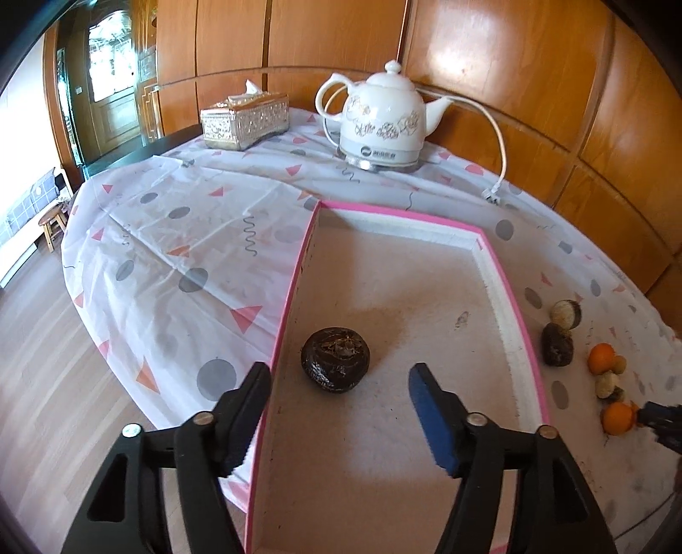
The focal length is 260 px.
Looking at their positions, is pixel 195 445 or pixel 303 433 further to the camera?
pixel 303 433

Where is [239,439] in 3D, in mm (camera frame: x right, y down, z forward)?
(-31, 45, 70)

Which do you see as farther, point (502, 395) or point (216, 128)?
point (216, 128)

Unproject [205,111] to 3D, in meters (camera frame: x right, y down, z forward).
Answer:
(-0.267, -0.370, 0.375)

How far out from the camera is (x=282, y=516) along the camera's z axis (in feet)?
0.353

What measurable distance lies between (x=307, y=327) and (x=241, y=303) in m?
0.058

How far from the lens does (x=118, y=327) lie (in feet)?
0.597

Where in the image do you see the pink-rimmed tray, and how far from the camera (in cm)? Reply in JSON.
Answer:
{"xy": [520, 341], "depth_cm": 17.4}

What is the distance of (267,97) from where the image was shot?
1.345ft

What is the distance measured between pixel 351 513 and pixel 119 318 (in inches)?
9.89

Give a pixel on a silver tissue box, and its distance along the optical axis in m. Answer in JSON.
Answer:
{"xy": [243, 121], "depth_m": 0.388}

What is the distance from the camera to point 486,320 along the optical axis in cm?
21.1

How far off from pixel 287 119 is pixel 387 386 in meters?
0.578

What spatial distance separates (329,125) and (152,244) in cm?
41.8

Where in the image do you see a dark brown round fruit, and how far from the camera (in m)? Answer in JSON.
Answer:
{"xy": [335, 359], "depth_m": 0.152}

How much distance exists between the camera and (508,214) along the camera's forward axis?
0.305 metres

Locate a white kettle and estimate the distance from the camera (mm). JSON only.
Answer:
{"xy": [381, 123], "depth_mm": 330}

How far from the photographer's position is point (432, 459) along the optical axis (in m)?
0.136

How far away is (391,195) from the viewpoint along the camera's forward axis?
1.049ft

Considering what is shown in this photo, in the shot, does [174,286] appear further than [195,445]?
Yes

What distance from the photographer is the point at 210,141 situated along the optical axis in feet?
1.419
